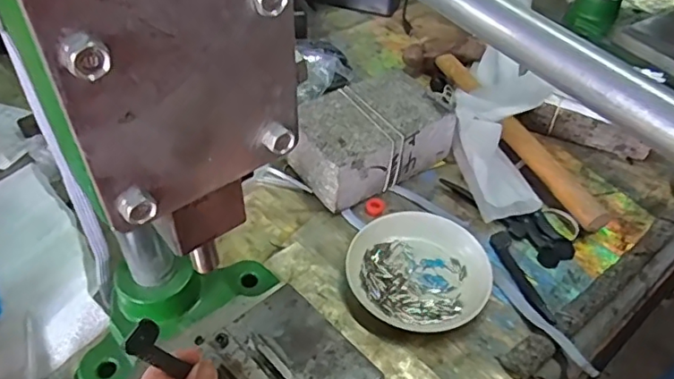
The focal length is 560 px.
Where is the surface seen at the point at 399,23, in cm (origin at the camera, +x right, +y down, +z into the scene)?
(8.9, -23.6, 78.7)

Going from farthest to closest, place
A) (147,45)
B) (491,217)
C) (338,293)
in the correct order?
1. (491,217)
2. (338,293)
3. (147,45)

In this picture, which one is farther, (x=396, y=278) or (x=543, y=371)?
(x=396, y=278)

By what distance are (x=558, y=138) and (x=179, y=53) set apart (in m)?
0.538

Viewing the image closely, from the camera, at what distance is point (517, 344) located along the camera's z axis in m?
0.438

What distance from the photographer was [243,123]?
194 mm

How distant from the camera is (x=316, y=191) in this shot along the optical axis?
21.29 inches

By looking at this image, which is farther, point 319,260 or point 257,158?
point 319,260

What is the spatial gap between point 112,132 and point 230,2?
0.052 meters

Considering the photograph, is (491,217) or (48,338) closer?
(48,338)

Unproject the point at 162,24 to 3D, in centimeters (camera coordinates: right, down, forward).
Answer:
(-4.8, -4.6, 15.3)

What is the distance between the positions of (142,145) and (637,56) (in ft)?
2.168

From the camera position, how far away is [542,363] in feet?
1.373

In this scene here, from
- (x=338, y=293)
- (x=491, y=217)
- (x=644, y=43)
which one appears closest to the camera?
(x=338, y=293)

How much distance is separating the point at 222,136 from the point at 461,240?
338mm

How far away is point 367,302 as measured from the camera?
0.450m

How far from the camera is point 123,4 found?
143 millimetres

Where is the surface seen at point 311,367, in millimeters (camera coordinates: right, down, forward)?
(-17, 117, 366)

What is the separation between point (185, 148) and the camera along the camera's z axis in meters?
0.184

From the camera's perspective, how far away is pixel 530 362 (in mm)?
415

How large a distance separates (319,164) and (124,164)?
343mm

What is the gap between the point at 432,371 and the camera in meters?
0.419

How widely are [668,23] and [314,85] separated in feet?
1.445
